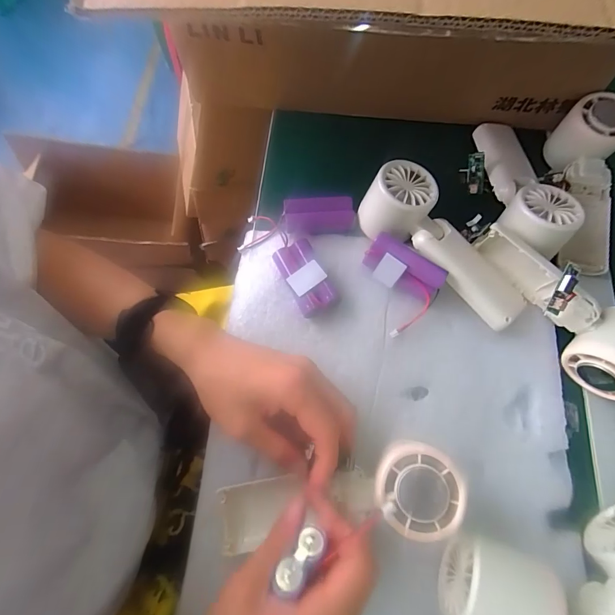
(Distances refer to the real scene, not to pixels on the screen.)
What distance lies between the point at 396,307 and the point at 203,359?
16.4 cm

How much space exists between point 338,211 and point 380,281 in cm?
8.0

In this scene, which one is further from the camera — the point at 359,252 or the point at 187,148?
the point at 187,148

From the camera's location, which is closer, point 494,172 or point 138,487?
point 138,487

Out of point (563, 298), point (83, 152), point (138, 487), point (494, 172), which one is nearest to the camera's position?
point (563, 298)

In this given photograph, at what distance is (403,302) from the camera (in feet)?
1.015

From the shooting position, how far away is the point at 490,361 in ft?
0.986

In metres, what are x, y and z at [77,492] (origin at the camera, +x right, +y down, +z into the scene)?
(-0.156, 0.125, 0.243)

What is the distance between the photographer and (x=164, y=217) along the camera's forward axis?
3.309 feet

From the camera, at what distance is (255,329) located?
0.313 m

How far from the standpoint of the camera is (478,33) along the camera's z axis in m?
0.199

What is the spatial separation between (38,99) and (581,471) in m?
2.180

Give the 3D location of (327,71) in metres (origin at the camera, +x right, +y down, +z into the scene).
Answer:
(0.018, -0.218, 0.332)

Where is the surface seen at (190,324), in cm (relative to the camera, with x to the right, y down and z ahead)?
(-8.8, 1.3, 27.0)

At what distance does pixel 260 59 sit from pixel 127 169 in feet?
2.270

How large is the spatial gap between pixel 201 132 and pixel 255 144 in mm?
86

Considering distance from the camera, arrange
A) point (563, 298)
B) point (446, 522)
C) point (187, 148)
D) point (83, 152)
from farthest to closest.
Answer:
point (83, 152) > point (187, 148) > point (563, 298) > point (446, 522)

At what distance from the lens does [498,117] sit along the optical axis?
372 mm

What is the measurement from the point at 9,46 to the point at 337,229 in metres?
1.958

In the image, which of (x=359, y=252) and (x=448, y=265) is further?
(x=359, y=252)

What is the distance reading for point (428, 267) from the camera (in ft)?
0.964

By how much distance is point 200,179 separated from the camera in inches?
24.97

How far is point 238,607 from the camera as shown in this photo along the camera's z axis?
18.6 centimetres
